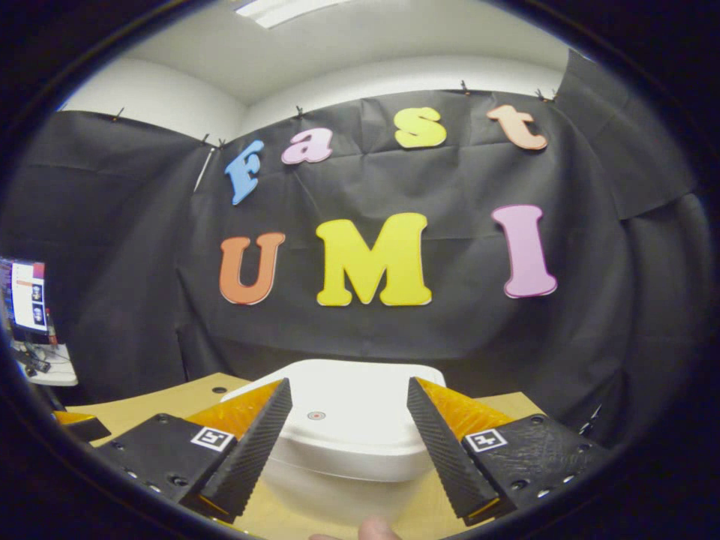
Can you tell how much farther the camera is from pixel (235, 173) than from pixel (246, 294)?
14.7 cm.

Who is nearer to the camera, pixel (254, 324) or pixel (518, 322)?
Pixel (518, 322).

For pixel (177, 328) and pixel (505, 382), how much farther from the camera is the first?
28.3 cm.

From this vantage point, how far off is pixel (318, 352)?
70.5 cm.

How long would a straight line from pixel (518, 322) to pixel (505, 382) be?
22.5 cm.

